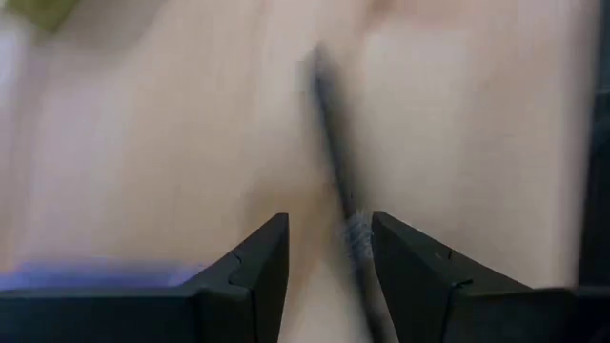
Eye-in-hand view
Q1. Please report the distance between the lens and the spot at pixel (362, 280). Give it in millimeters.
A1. about 119 mm

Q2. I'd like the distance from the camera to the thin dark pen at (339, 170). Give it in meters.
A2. about 0.12 m

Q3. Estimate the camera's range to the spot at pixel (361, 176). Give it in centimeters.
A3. about 12 cm

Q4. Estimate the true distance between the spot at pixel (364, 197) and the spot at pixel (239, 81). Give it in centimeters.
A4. about 7 cm

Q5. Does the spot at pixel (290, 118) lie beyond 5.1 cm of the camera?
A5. yes

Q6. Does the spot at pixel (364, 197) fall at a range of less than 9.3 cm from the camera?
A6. no

